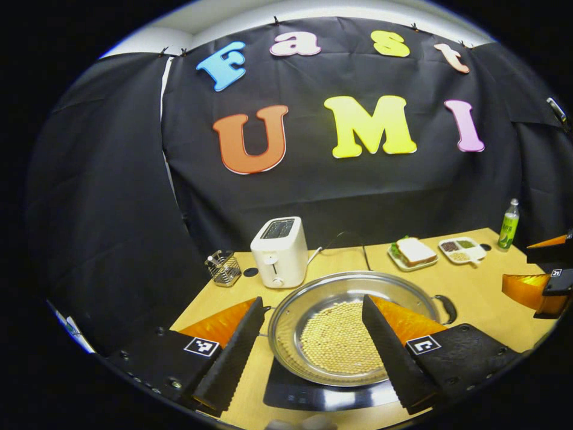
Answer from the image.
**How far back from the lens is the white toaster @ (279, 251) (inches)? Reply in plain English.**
From the viewpoint of this photo, the white toaster @ (279, 251) is 17.5 inches away.

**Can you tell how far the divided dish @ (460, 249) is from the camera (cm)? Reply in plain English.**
The divided dish @ (460, 249) is at a depth of 41.8 centimeters.

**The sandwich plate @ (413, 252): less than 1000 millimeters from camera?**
yes

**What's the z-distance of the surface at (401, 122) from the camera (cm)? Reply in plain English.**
From the lens, the surface at (401, 122) is about 57.0 centimeters away.

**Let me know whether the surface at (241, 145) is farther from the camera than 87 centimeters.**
no

